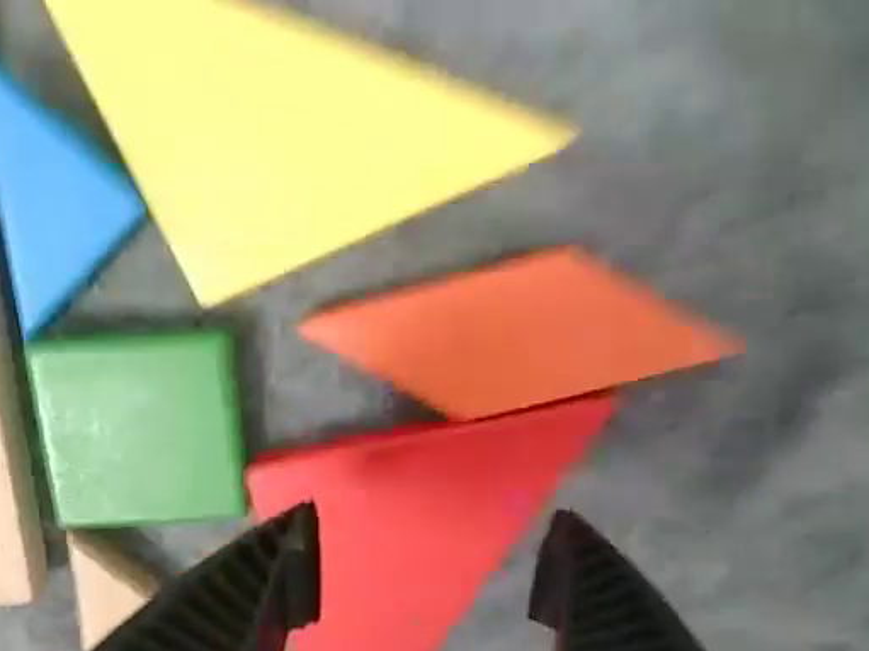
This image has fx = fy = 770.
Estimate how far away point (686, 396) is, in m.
0.149
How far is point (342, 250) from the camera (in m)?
0.142
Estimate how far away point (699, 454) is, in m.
0.151
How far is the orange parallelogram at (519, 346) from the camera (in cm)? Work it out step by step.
Actual span ≈ 2.6 cm
Edges: (500, 263), (534, 405)
Apparent span = √((534 − 500)² + (405 − 263)²) = 146 px
Distance = focal length × actual span ÷ apparent span = 770 × 2.6 ÷ 146 = 13.7 cm
